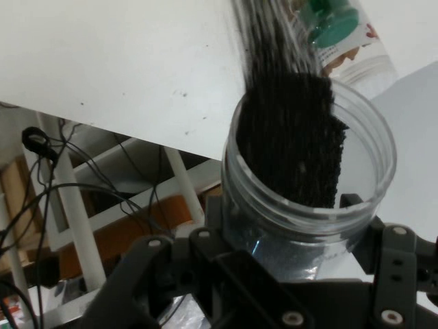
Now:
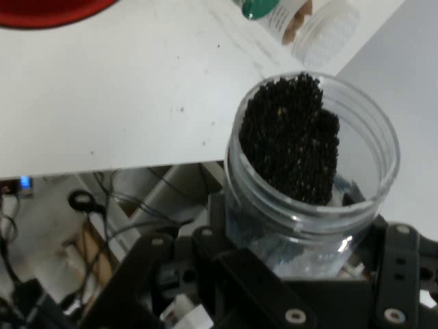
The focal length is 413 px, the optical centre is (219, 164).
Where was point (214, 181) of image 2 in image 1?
[168, 164]
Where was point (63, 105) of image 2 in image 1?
[77, 48]
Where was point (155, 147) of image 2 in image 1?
[142, 121]
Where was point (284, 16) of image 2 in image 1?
[331, 53]
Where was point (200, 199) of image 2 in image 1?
[149, 177]
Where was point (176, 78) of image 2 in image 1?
[194, 64]
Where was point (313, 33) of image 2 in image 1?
[353, 80]
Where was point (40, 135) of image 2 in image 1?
[40, 69]
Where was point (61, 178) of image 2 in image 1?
[15, 106]
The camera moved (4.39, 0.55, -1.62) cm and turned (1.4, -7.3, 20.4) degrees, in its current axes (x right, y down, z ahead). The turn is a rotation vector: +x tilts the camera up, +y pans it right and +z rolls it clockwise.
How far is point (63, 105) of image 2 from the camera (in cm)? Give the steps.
In image 1: (77, 48)
Lens distortion: small
With the camera's turn undone = (77, 48) rotated by (-1.4, 7.3, -20.4) degrees = (105, 108)
Disparity in x = 105 − 63 = 42 px
Pixels from centre = 105 − 219 = -114 px
Depth = (focal length × move right − pixels from centre × move ahead) ÷ disparity = (413 × 4.39 − (-114) × (-1.62)) ÷ 42 = (1813.07 − 184.68) ÷ 42 = 1628.39 ÷ 42 = 38.8 cm
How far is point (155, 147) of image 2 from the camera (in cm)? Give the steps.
In image 1: (142, 121)
Lens distortion: small
With the camera's turn undone = (142, 121) rotated by (-1.4, 7.3, -20.4) degrees = (186, 151)
Disparity in x = 186 − 155 = 31 px
Pixels from centre = 186 − 219 = -33 px
Depth = (focal length × move right − pixels from centre × move ahead) ÷ disparity = (413 × 4.39 − (-33) × (-1.62)) ÷ 31 = (1813.07 − 53.46) ÷ 31 = 1759.61 ÷ 31 = 56.8 cm
